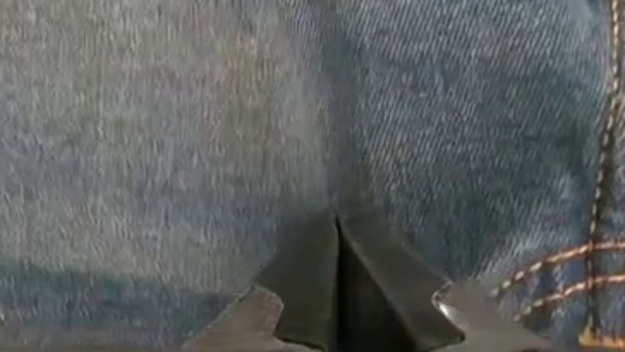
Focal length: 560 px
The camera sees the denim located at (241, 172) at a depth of 0.116 m.
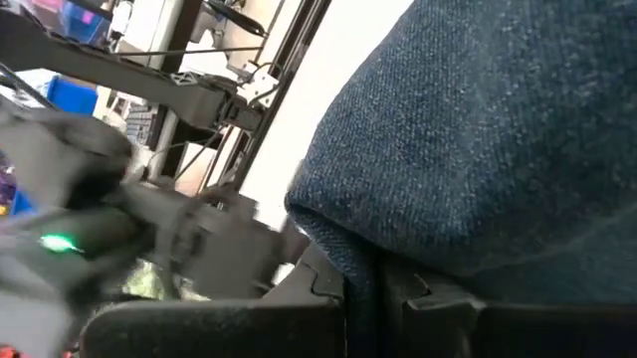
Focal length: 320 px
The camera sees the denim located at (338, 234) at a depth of 0.082 m.
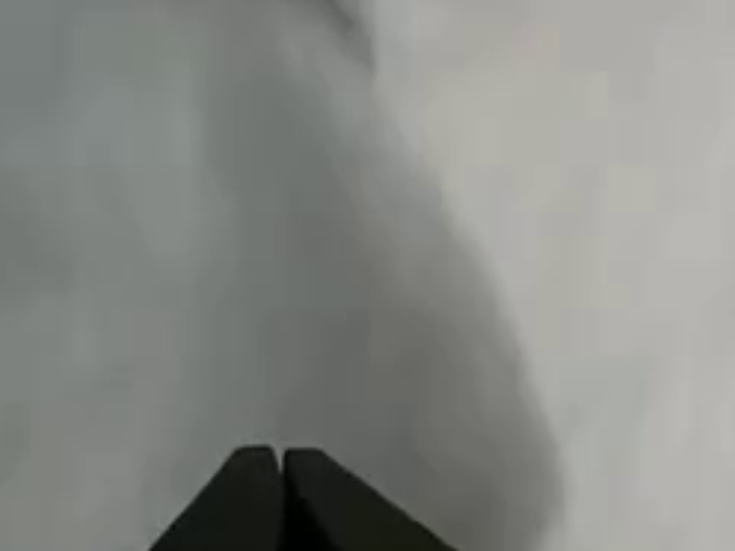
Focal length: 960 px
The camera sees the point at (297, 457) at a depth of 0.102 m.
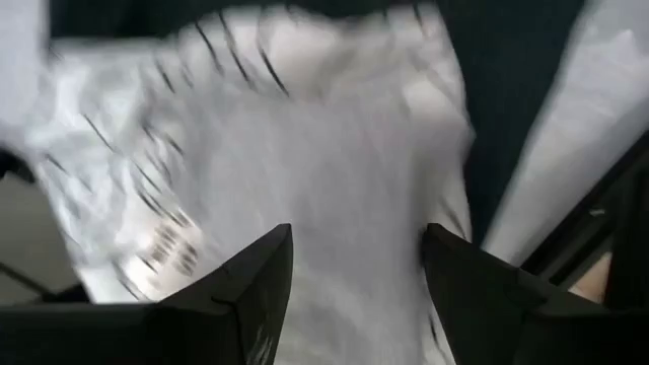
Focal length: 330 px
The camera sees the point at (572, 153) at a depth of 0.177 m.
